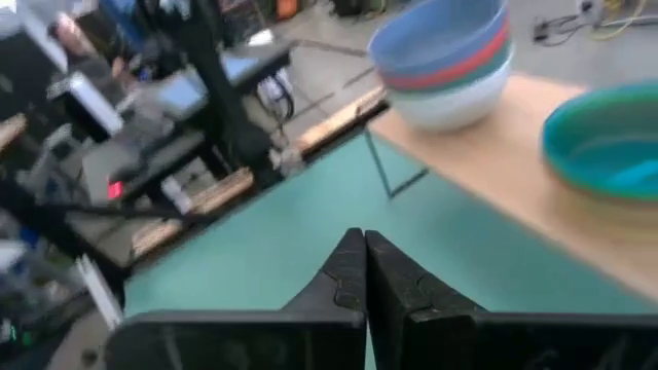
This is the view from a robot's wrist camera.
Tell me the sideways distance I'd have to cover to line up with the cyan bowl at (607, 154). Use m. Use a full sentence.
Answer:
In the left-right direction, the cyan bowl at (607, 154) is displaced from the claw by 0.226 meters right.
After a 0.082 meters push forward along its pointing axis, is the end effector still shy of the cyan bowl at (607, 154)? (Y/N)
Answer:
Y
